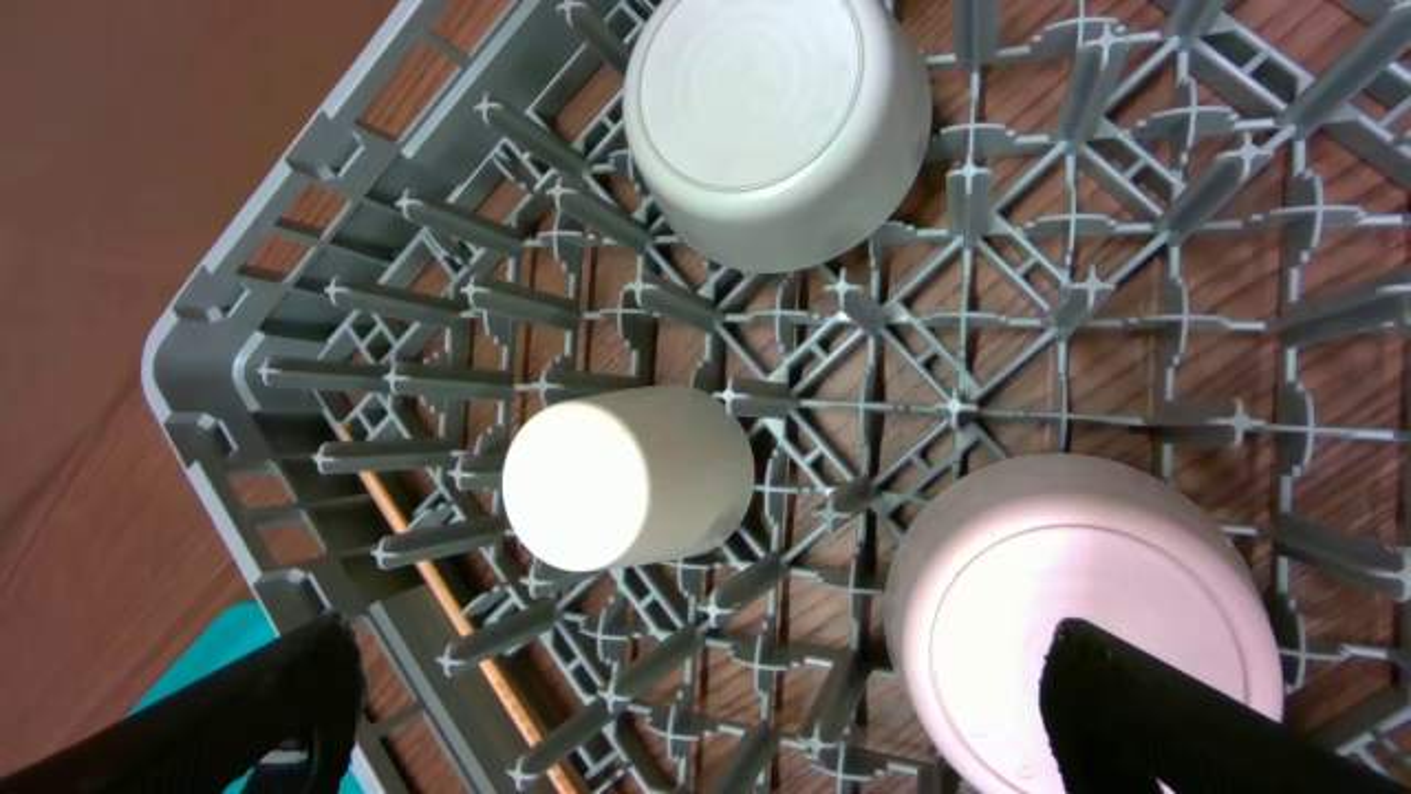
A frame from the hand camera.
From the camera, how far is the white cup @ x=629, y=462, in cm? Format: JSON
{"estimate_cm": 23.1}
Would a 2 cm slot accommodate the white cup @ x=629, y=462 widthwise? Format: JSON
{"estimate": false}
